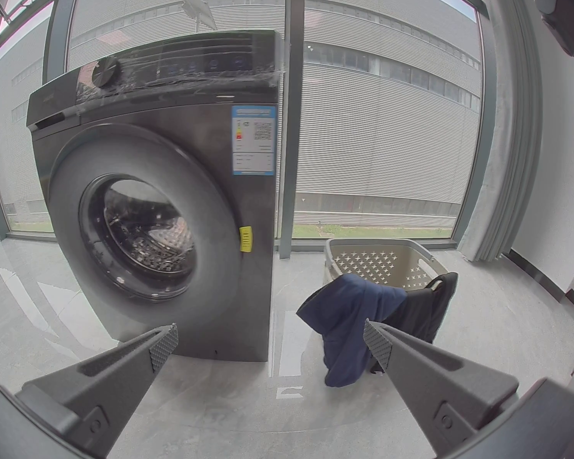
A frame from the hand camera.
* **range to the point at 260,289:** 43 centimetres
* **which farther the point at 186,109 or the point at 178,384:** the point at 178,384
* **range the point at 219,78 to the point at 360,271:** 73 centimetres
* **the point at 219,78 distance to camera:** 23 centimetres
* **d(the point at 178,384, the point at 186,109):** 72 centimetres
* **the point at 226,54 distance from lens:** 22 centimetres
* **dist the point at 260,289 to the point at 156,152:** 33 centimetres
